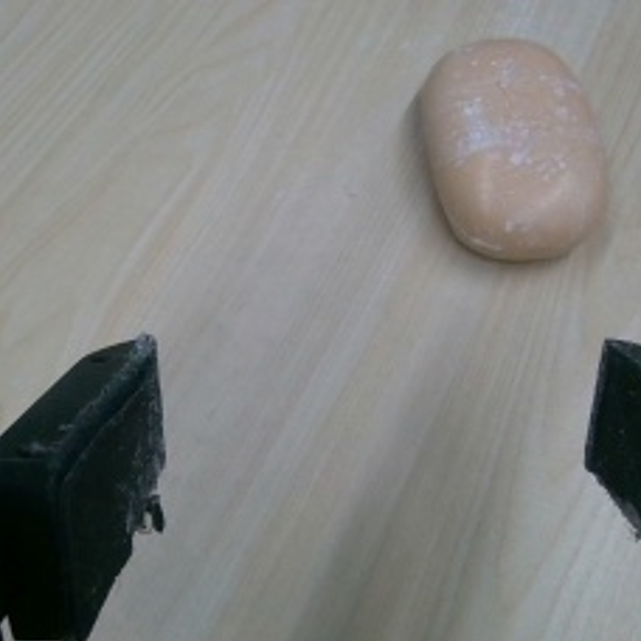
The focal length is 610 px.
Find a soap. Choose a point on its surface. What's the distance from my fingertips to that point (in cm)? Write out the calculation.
Where the fingertips would meet: pixel (375, 378), depth ≈ 11.4 cm
Soap: pixel (510, 150), depth ≈ 19.5 cm
Ahead = object depth - fingertip depth = 19.5 - 11.4 = 8.1 cm
Right of the fingertips ≈ 5.0 cm
Down from the fingertips ≈ -6.7 cm
Distance = √(ahead² + right² + down²) = √(8.1² + 5.0² + (-6.7)²) = 11.6 cm
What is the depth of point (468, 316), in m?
0.202
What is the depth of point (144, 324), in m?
0.210
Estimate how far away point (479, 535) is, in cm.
17.3
